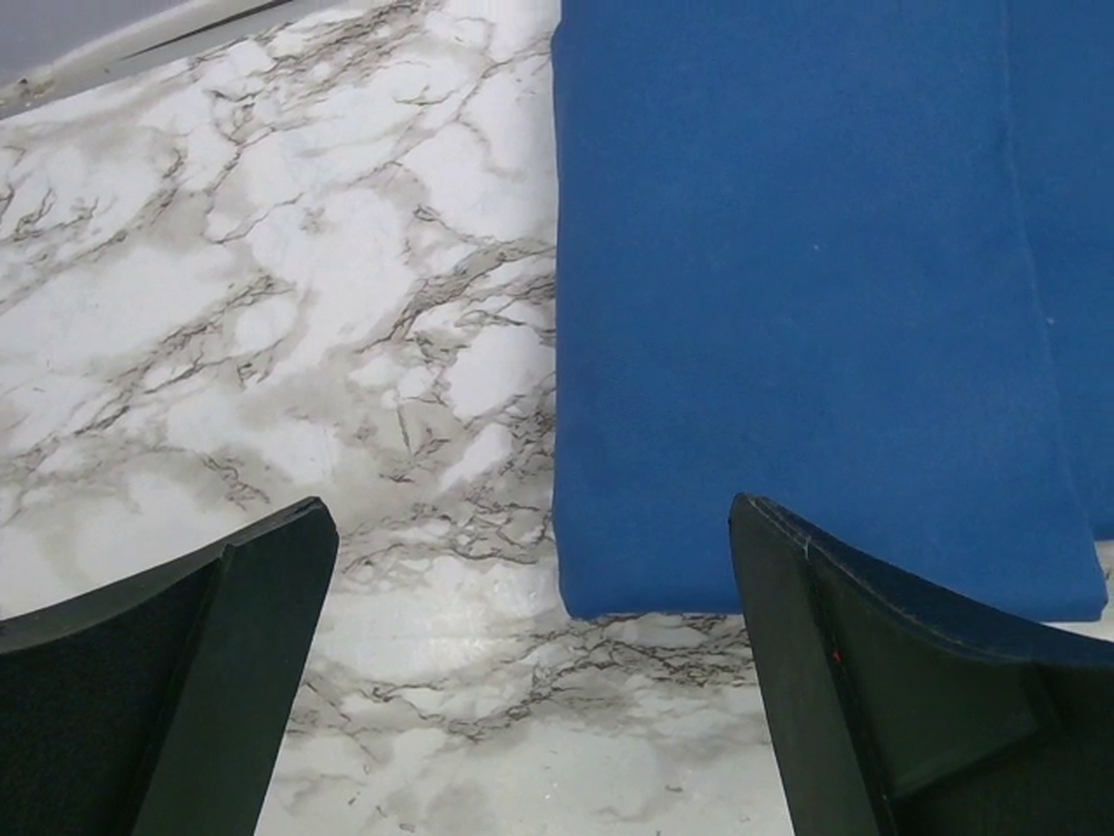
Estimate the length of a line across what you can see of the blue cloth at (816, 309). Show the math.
Actual size ≈ 17.2 cm
Endpoints: (557, 311), (1037, 309)
Size in pixels = √((1037 − 557)² + (311 − 309)²) = 480 px
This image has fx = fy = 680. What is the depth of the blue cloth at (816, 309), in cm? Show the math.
Depth = focal length × actual size ÷ size in pixels = 680 × 17.2 ÷ 480 = 24.4 cm
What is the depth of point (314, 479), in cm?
32.1
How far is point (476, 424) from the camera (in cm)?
31.8
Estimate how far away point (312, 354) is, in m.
0.337
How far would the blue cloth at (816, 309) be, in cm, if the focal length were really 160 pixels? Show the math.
Depth = focal length × actual size ÷ size in pixels = 160 × 17.2 ÷ 480 = 5.7 cm
